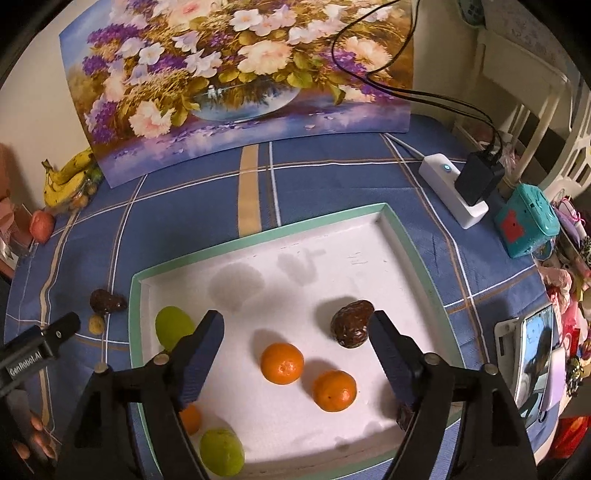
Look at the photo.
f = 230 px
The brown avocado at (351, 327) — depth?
6.4 inches
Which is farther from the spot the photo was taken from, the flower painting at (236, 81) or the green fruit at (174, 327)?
The flower painting
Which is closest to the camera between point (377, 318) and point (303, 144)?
Point (377, 318)
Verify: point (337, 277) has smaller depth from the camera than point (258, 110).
Yep
